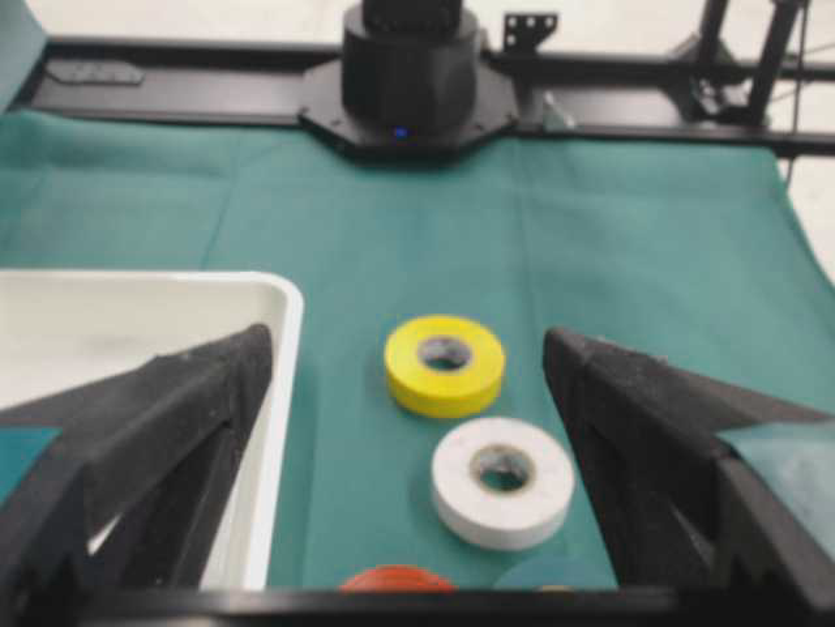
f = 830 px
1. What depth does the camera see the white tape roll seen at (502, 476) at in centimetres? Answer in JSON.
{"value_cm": 46.7}
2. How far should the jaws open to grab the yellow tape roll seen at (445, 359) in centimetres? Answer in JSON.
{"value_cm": 7.2}
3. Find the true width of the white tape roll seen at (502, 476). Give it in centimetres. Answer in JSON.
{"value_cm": 7.5}
